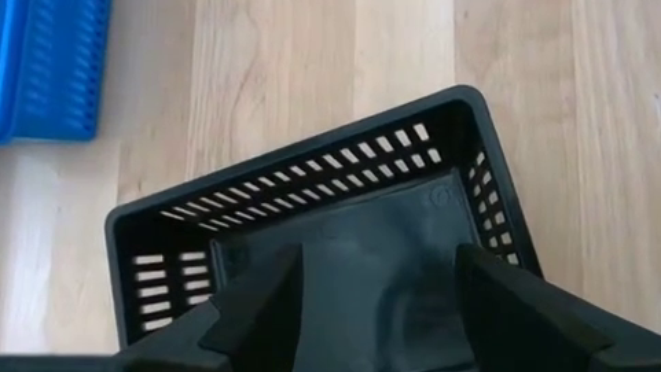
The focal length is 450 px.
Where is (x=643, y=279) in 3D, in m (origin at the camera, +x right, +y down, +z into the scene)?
(0.114, 0.034, 0.157)

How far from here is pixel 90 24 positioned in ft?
0.837

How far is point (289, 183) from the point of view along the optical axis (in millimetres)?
177

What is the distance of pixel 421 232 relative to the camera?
0.187m

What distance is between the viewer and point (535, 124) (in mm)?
178

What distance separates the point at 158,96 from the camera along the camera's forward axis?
0.251 m

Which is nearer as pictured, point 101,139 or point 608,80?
point 608,80

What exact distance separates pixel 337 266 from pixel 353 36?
0.357 feet

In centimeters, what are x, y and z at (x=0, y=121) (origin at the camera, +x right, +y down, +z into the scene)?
(-15.0, -2.9, 20.4)

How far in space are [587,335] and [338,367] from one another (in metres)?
0.146

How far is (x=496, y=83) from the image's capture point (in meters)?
0.186

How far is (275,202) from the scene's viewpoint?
191 millimetres

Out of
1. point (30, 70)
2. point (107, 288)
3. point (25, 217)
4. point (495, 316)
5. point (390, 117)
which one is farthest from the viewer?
point (25, 217)

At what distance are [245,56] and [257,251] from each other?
0.332 feet

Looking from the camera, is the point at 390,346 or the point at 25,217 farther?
the point at 25,217

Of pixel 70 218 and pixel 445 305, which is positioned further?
pixel 70 218

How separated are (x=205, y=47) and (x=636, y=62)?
0.665 ft

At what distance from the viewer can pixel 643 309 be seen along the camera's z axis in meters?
0.156

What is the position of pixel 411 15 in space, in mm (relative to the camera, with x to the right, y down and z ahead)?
(37, -78, 204)

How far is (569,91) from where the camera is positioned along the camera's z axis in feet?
0.575

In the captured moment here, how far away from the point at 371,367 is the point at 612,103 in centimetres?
14.4

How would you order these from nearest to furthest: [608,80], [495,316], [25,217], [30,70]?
[495,316], [608,80], [30,70], [25,217]

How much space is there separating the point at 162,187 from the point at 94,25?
10.5 centimetres
